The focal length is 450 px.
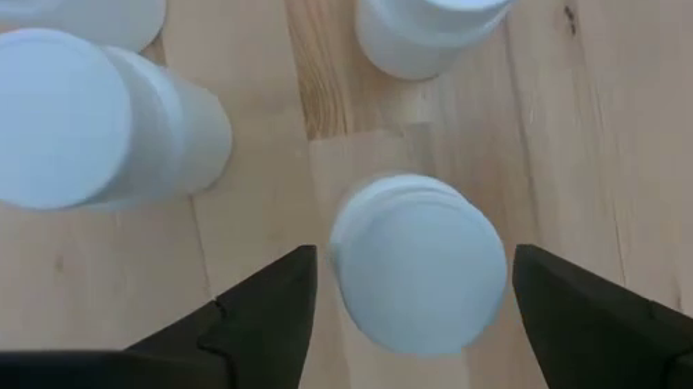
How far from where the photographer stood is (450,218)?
0.092 meters

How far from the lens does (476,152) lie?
6.33 inches

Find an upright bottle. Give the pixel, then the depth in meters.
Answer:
[417, 262], 0.093 meters

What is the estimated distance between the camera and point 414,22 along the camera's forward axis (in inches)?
4.01

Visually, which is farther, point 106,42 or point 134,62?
point 106,42

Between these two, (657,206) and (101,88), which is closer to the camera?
(101,88)

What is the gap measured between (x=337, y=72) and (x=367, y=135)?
2.5 cm

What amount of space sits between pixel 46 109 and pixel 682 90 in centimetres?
19.8

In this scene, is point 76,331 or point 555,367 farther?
point 76,331

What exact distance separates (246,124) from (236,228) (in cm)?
3.7

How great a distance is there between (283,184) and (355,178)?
2.5 centimetres

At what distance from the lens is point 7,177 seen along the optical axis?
9.0cm

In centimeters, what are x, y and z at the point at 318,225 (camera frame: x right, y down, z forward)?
(-1.0, 1.1, 16.2)

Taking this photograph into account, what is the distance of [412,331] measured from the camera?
9.3cm

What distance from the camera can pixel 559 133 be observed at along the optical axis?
16.1 centimetres

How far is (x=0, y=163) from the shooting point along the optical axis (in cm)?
8.9

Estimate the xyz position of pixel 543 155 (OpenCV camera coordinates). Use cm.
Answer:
(7.2, -1.4, 16.1)

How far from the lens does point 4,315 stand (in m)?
0.164
